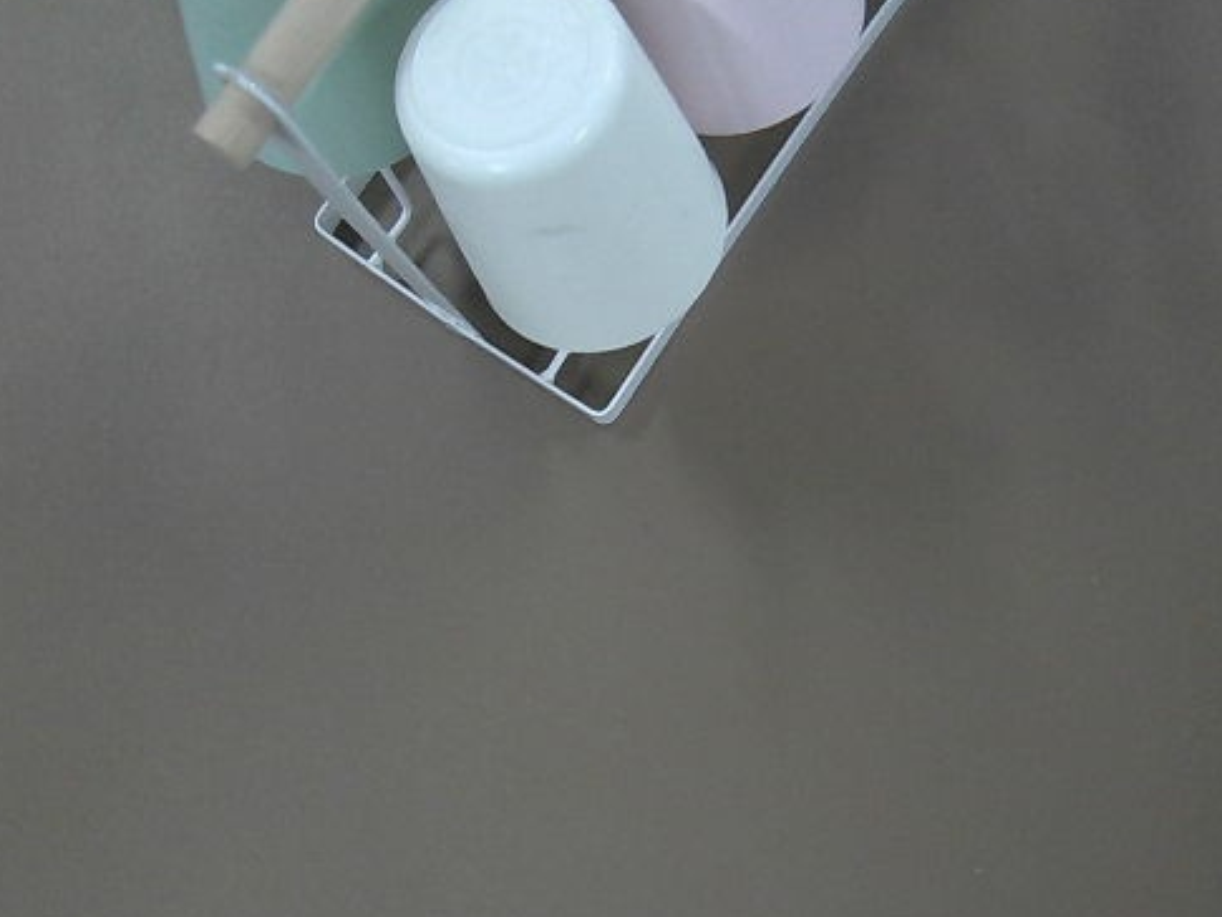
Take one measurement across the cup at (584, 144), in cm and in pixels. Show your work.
Actual size ~ 6.1 cm
Opposite edges: (447, 218), (671, 98)
Size in pixels = sqrt((671 - 447)**2 + (218 - 98)**2) = 254 px
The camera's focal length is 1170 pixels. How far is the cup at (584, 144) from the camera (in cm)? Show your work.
Depth = focal length * actual size / size in pixels = 1170 * 6.1 / 254 = 28.1 cm
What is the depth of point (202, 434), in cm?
42.6
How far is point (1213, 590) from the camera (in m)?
0.387
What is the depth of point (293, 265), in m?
0.430
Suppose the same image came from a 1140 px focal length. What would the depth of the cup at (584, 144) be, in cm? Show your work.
Depth = focal length * actual size / size in pixels = 1140 * 6.1 / 254 = 27.4 cm
